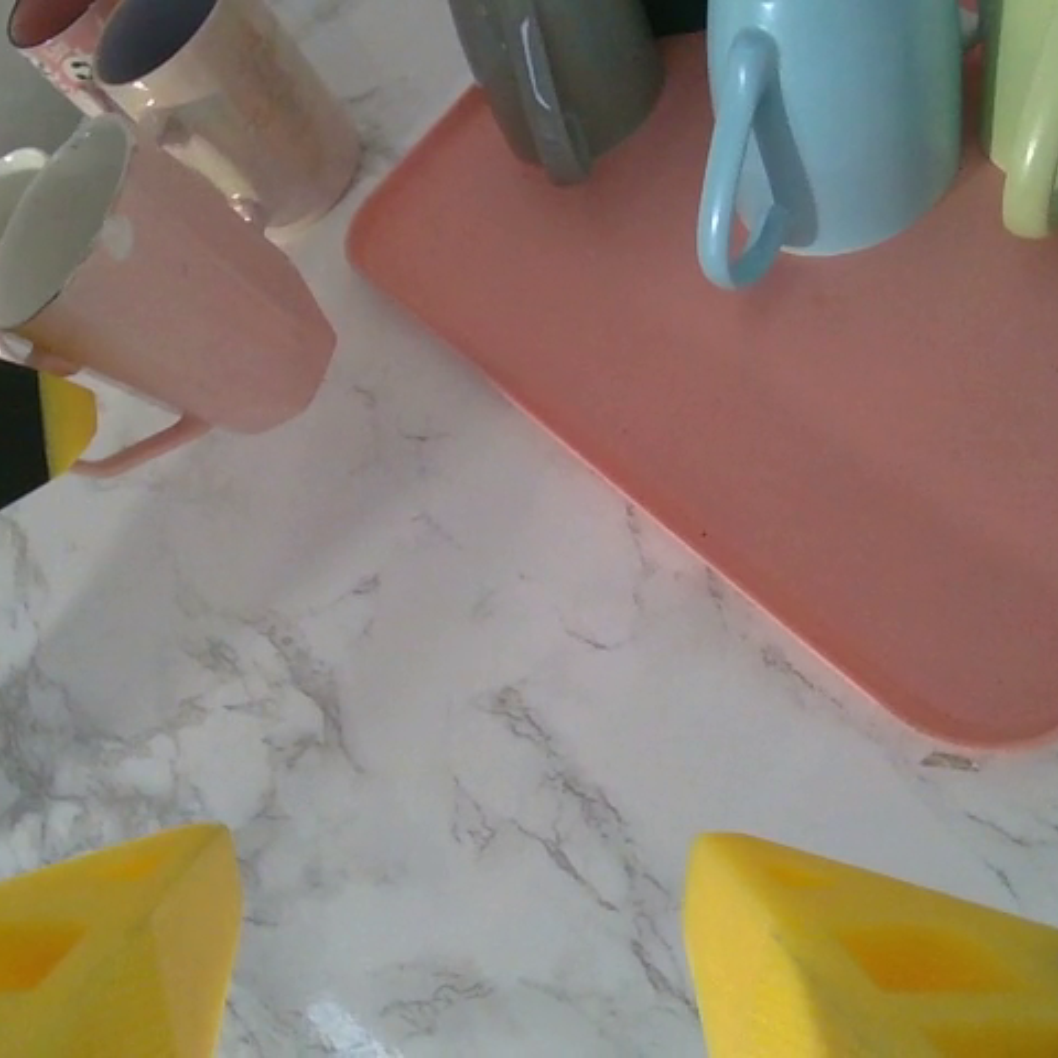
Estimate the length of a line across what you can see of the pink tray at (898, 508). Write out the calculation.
Actual size ≈ 17.8 cm
Edge pixels: (674, 531), (984, 158)
Size in the image = √((984 − 674)² + (531 − 158)²) = 485 px
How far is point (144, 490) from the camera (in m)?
0.465
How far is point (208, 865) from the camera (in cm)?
8.4
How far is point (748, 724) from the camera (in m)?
0.284
